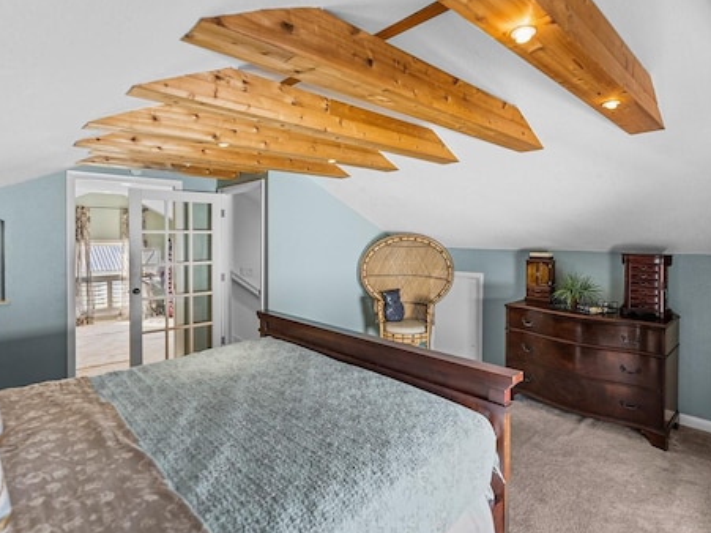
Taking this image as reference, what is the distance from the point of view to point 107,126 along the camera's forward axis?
2.20m

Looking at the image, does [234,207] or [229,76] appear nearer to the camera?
[229,76]

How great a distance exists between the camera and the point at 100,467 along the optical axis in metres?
1.47

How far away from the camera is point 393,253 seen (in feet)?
15.6

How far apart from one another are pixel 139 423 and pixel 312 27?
65.5 inches

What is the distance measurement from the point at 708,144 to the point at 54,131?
3.23m

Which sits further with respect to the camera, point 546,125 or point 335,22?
point 546,125

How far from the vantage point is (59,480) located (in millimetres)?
1398

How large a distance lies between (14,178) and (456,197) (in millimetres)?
3343

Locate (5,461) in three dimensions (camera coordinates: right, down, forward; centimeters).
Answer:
(-114, 63, 150)

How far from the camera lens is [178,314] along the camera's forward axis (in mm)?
4411

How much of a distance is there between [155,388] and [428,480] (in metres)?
1.41

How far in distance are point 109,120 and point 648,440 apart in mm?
3881

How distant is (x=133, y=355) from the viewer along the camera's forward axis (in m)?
4.05

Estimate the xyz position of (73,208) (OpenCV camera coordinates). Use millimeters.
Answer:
(-2399, -505, 3795)

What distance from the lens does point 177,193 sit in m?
4.10

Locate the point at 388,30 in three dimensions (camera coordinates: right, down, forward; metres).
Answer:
(0.14, -0.97, 1.71)

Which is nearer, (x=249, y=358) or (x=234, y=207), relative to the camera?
(x=249, y=358)

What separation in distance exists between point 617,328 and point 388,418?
215cm

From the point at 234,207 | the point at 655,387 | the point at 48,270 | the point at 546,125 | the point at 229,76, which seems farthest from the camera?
the point at 234,207

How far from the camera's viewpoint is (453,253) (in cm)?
462

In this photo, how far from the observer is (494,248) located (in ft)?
13.8

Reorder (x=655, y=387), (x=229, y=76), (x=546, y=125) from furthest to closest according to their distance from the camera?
(x=655, y=387)
(x=546, y=125)
(x=229, y=76)
